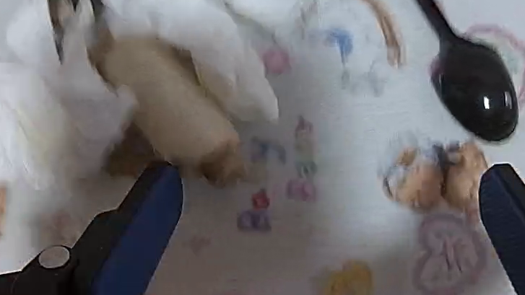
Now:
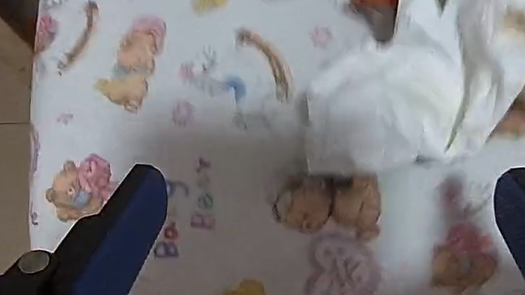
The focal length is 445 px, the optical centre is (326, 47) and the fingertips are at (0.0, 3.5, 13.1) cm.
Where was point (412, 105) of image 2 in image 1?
[12, 126]
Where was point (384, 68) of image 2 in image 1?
out of view
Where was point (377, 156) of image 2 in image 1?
out of view
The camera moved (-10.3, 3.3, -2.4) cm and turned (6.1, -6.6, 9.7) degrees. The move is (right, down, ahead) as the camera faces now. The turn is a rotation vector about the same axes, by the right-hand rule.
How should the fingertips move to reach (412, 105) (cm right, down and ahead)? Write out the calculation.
Same point in image 1: (12, 126)
Lens distortion: too large to triangulate
Estimated depth ~ 13.8 cm
Right of the camera = (x - centre x) * depth / focal length = (412 - 326) * 13.8 / 445 = 2.7 cm
Down from the camera = (y - centre y) * depth / focal length = (105 - 47) * 13.8 / 445 = 1.8 cm
From the fingertips = (right, down, depth) - fingertips = (2.7, 1.8, 13.8) - (0.0, 3.5, 13.1) = (2.7, -1.7, 0.7) cm
Between the fingers? maybe
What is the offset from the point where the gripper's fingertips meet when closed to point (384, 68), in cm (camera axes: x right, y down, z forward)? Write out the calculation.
Same point in image 1: out of view, so can't triangulate
Estimated depth ~ 14.1 cm
Right of the camera = (x - centre x) * depth / focal length = (384 - 326) * 14.1 / 445 = 1.8 cm
Down from the camera = (y - centre y) * depth / focal length = (68 - 47) * 14.1 / 445 = 0.7 cm
From the fingertips = (right, down, depth) - fingertips = (1.8, 0.7, 14.1) - (0.0, 3.5, 13.1) = (1.8, -2.8, 1.0) cm
Between the fingers? no
